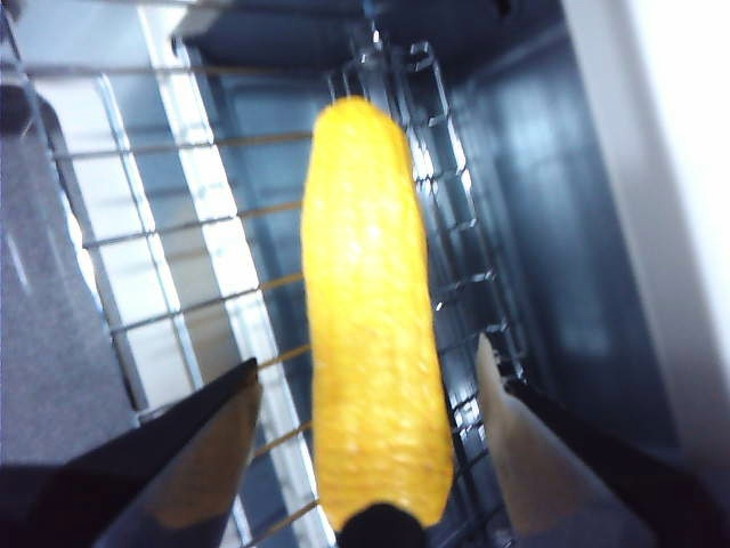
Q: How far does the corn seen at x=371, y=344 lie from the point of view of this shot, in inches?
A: Roughly 5.2 inches from the viewpoint.
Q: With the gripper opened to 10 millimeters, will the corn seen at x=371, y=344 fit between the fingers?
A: no
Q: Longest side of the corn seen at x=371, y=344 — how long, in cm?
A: It's about 10.8 centimeters long.
